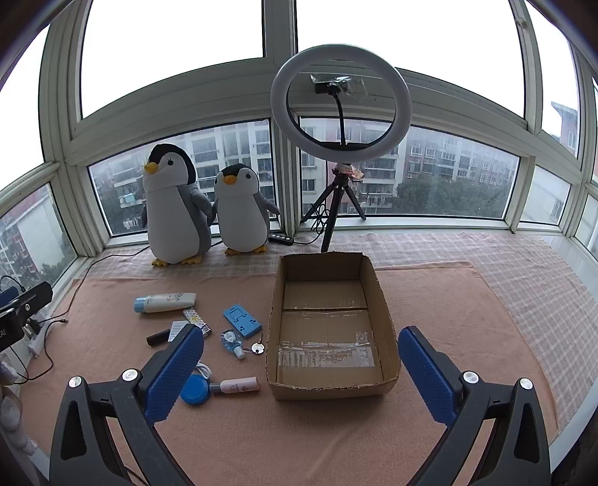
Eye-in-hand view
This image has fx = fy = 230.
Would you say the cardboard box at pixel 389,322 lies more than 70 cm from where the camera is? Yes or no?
no

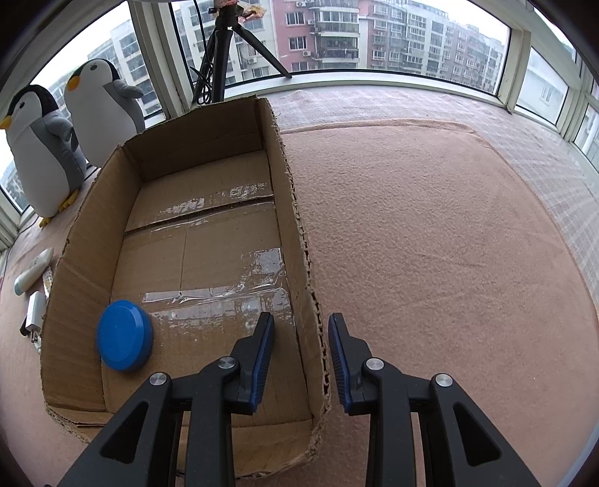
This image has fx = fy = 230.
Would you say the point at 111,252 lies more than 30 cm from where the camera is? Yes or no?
no

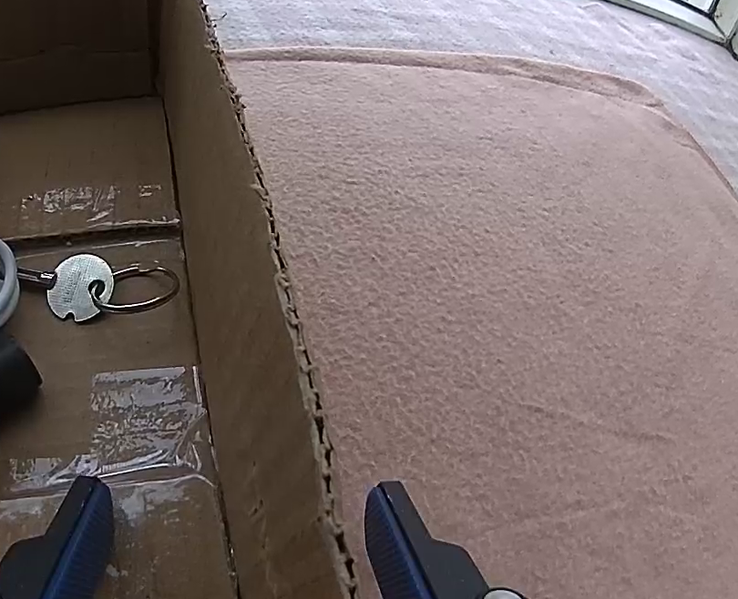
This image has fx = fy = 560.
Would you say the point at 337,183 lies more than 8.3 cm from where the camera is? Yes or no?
yes

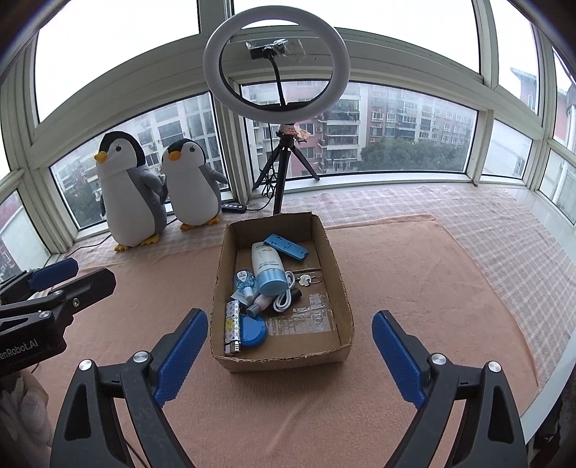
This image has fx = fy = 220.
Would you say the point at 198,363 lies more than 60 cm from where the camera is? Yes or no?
no

